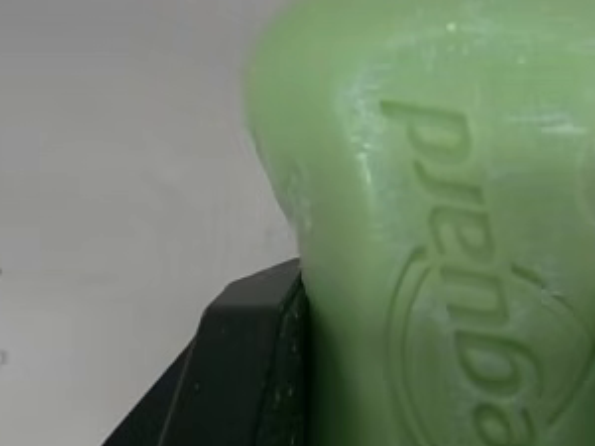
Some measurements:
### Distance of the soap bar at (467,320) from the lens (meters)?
0.08

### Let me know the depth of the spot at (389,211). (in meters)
0.08

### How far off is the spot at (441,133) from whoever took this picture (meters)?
0.08

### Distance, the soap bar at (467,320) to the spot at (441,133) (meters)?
0.02

